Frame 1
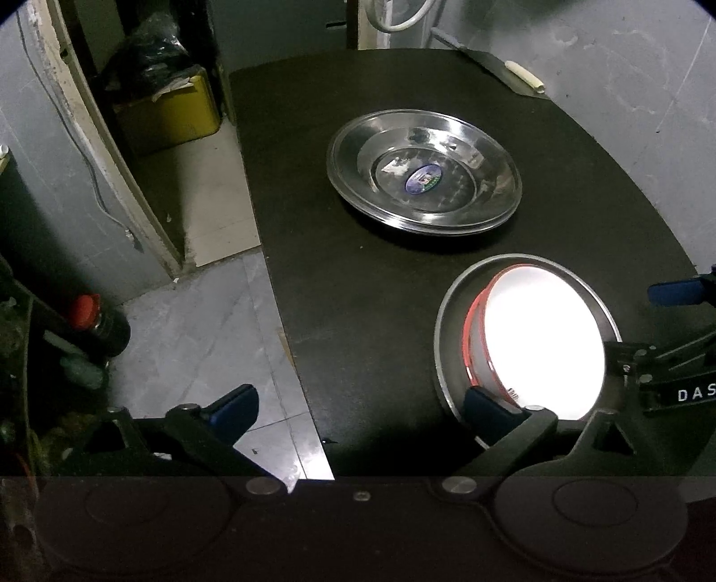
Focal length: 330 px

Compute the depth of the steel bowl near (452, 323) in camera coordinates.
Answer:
approximately 0.170 meters
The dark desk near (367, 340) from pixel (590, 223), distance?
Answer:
approximately 0.267 meters
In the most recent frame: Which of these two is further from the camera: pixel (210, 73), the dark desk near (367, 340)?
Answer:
pixel (210, 73)
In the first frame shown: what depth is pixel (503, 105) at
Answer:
approximately 0.378 meters
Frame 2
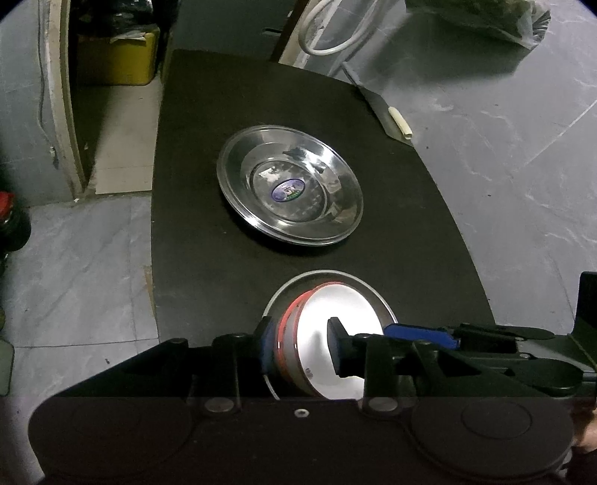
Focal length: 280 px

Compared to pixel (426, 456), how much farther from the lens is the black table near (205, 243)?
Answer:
approximately 0.211 meters
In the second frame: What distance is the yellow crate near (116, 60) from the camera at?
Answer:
approximately 0.999 meters
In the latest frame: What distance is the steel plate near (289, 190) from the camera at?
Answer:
approximately 0.314 meters
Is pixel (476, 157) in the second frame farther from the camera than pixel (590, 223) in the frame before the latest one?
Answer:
yes
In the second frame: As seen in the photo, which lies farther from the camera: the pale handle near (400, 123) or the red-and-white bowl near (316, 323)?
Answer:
the pale handle
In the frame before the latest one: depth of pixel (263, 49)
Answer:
approximately 0.831 meters
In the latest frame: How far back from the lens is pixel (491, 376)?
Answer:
approximately 0.064 meters
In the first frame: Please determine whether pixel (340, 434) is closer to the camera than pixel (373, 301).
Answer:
yes
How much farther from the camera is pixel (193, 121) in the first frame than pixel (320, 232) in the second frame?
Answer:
1.046 meters
